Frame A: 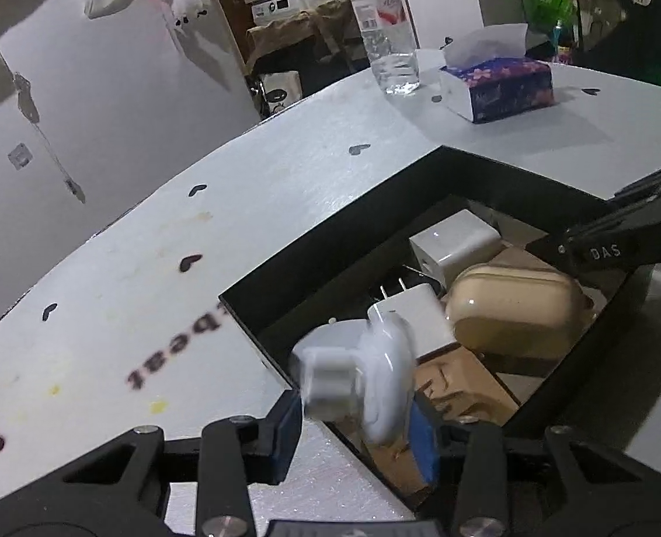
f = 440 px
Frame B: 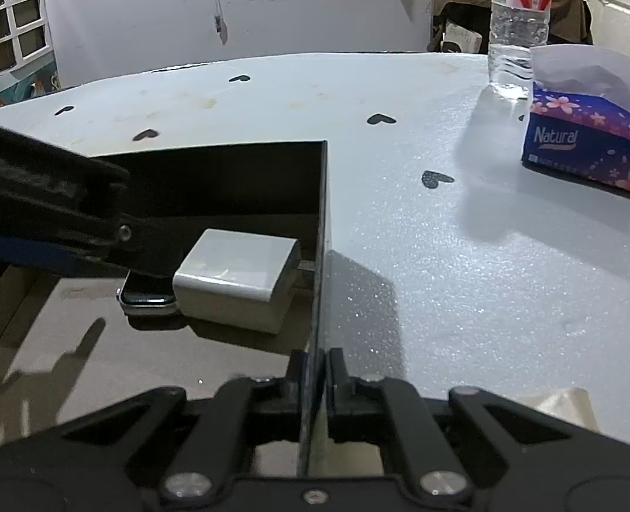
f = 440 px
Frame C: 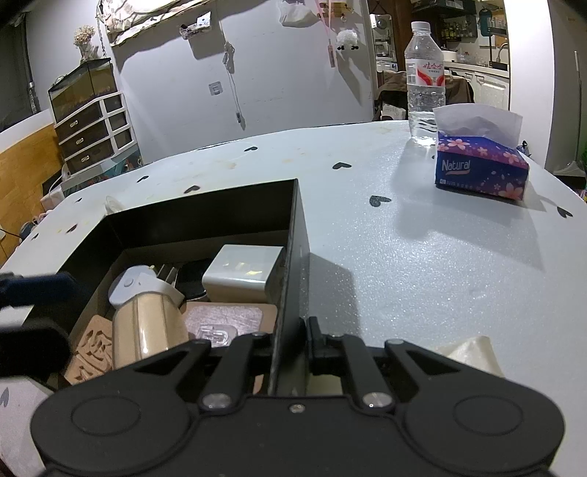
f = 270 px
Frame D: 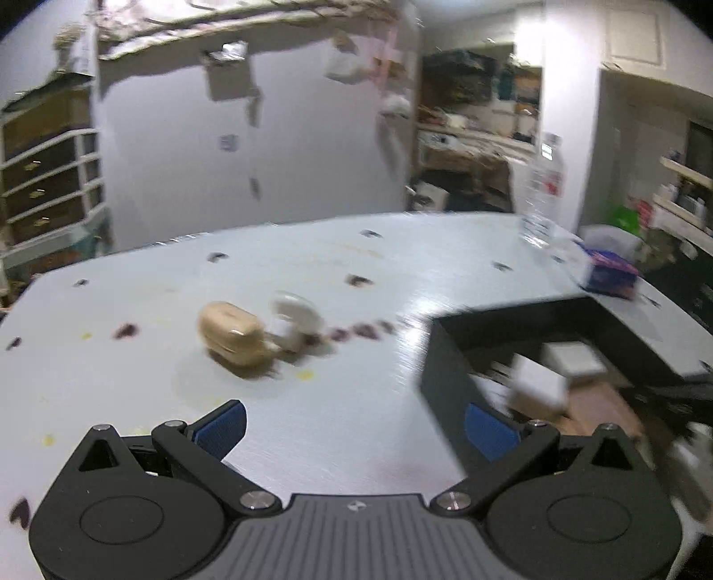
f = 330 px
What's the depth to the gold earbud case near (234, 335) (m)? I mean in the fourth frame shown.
0.260
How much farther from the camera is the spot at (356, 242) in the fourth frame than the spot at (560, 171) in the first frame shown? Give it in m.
0.164
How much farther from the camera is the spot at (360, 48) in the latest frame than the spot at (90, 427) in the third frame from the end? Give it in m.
0.770
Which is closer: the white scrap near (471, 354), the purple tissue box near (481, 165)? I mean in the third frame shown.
white scrap
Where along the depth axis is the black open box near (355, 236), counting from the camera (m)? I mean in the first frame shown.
0.295
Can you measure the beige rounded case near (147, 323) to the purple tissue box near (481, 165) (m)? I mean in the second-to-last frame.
0.331
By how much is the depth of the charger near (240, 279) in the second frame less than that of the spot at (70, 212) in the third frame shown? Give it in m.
0.298
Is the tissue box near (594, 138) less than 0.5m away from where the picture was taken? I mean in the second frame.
Yes
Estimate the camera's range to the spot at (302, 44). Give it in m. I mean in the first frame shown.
1.153
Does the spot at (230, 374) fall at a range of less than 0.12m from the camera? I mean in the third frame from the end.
No
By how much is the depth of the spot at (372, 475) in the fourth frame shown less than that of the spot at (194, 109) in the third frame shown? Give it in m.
0.826
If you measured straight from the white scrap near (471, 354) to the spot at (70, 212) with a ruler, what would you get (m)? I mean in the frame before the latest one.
0.772
